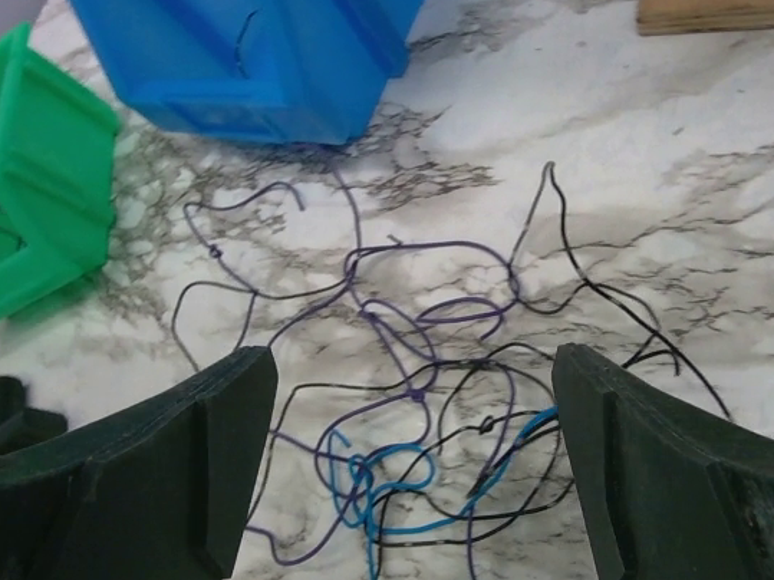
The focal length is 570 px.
Pushing the green bin @ [45, 135] rightward: does that bring it nearer the image centre?
A. yes
B. no
A.
With pixel x increasing to the right, is the blue bin @ [249, 39]'s x-coordinate minus the image centre's x negative or positive?
A. positive
B. negative
B.
